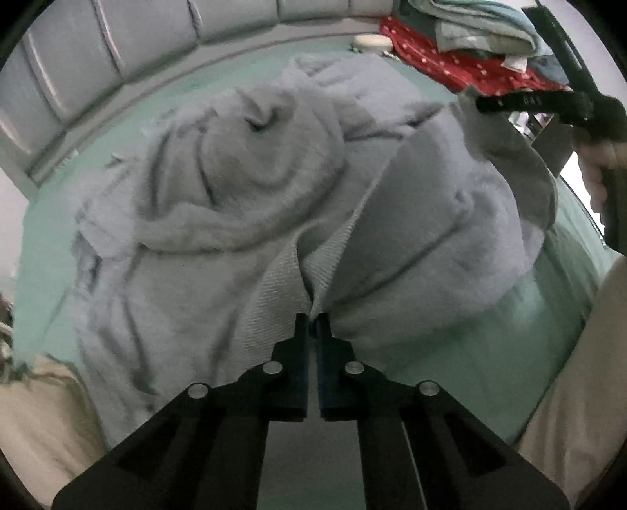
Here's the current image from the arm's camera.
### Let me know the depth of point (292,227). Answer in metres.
About 0.215 m.

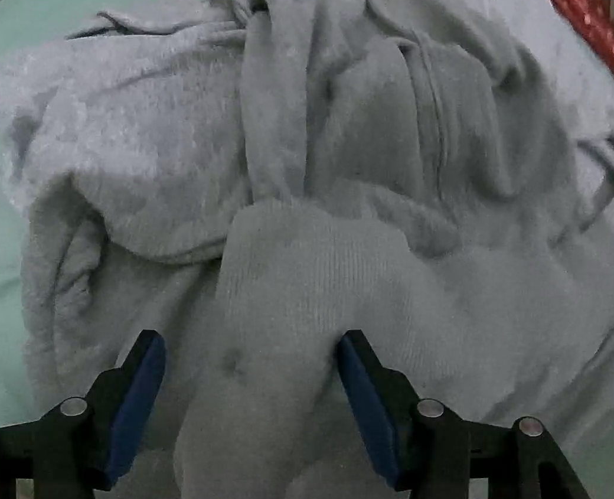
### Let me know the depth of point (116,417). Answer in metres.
About 0.068 m.

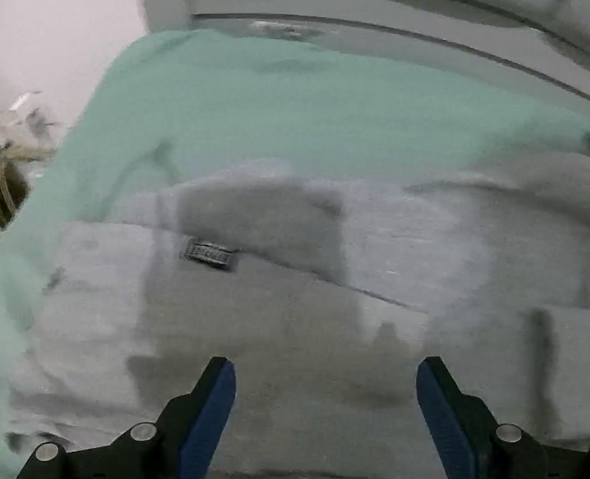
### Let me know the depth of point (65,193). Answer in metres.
About 0.225 m.

